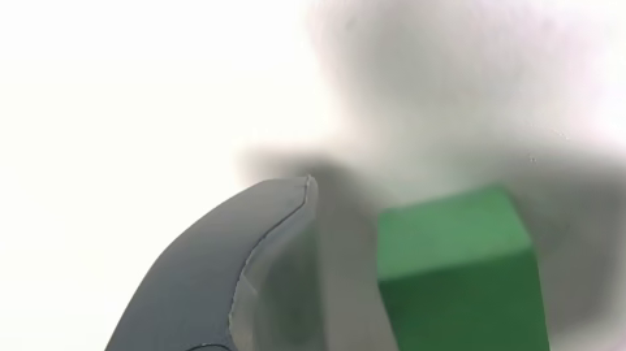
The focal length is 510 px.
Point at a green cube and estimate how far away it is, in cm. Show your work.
Location: (475, 326)
Edges: (384, 302), (537, 271)
Size in the image = sqrt((537 - 384)^2 + (302 - 271)^2) = 156 px
Physical size: about 3.8 cm
Depth = focal length * physical size / size in the image = 510 * 3.8 / 156 = 12.4 cm
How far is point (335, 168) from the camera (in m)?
0.16
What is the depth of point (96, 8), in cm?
14.4
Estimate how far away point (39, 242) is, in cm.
18.7
